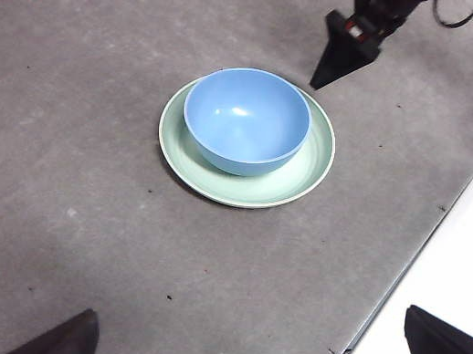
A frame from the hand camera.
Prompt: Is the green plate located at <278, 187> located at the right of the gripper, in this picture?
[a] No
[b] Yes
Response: [b] Yes

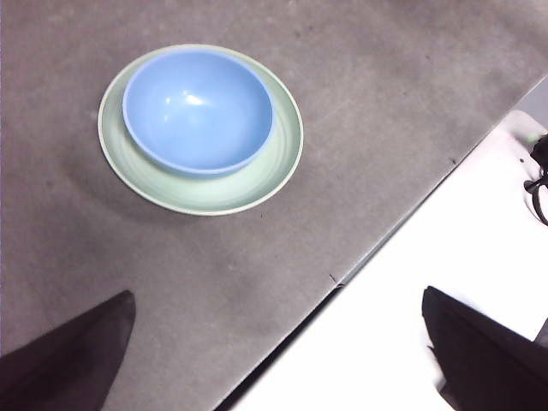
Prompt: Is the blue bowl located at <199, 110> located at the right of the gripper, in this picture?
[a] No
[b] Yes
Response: [a] No

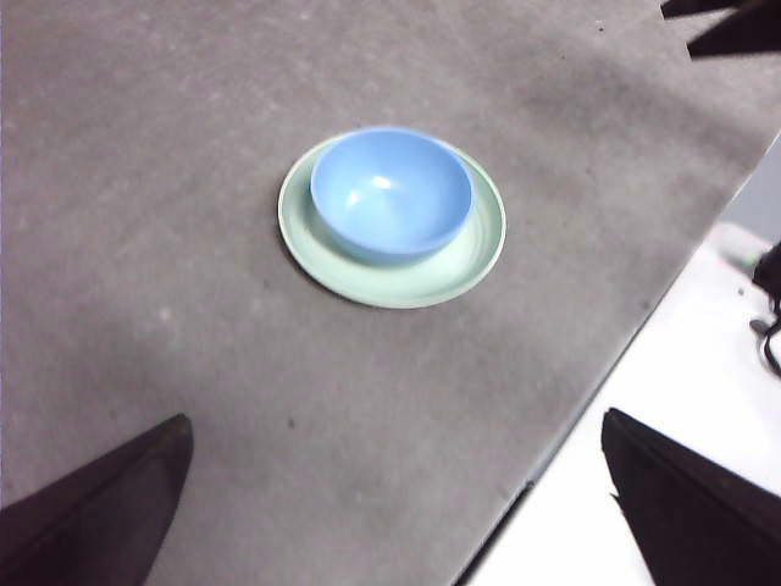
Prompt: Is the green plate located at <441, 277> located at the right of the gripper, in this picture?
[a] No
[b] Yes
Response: [b] Yes

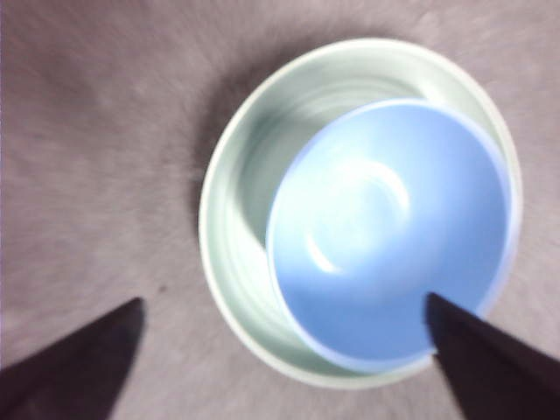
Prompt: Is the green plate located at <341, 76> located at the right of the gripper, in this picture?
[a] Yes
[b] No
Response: [a] Yes

